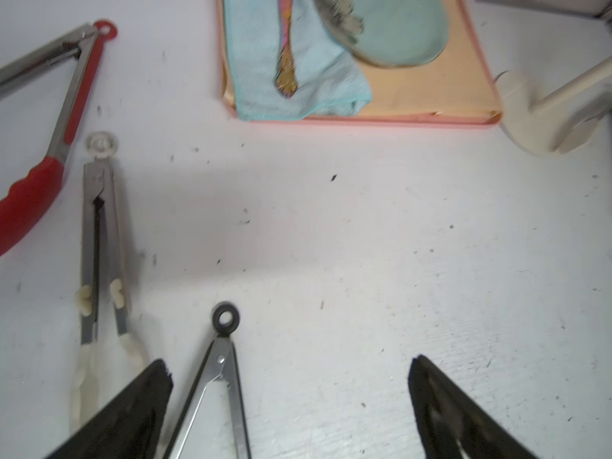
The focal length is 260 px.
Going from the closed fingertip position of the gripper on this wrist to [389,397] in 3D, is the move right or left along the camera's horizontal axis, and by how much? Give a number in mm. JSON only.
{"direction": "right", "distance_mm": 84}

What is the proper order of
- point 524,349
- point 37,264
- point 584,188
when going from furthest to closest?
1. point 584,188
2. point 524,349
3. point 37,264

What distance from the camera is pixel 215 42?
0.954 ft

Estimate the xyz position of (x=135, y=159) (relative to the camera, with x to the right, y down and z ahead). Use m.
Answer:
(-0.165, -0.063, 0.234)

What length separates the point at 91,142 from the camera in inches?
8.81

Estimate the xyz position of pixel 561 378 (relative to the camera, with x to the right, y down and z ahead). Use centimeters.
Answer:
(27.7, 15.2, 30.9)

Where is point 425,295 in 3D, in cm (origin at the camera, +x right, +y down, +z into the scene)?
(12.5, 6.5, 28.7)

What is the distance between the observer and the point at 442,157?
344 mm

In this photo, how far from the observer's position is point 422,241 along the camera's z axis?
303 mm

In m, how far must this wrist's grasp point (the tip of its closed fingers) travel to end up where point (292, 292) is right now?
0.15

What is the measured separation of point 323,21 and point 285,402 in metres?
0.39

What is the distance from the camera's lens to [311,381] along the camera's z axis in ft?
0.76

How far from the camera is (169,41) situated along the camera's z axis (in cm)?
27.5

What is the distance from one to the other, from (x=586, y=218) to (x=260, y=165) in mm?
453

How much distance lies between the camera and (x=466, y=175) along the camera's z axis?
0.35m

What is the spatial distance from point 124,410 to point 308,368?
18.6 cm

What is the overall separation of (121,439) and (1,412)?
200 mm

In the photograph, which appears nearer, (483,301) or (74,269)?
(74,269)

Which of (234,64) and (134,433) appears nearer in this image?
(134,433)

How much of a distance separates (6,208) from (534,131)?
608 millimetres

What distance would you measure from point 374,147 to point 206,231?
0.21 metres

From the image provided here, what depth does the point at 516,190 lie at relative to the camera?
36.6 centimetres

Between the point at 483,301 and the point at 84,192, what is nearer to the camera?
the point at 84,192

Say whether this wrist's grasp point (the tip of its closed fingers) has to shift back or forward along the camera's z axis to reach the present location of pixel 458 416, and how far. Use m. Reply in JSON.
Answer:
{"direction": "back", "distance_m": 0.022}

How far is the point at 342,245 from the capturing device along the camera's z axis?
0.899ft

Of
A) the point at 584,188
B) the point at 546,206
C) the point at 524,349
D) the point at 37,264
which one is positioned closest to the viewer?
the point at 37,264

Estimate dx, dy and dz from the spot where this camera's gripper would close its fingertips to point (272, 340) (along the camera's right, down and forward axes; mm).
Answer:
(-23, 44, 136)
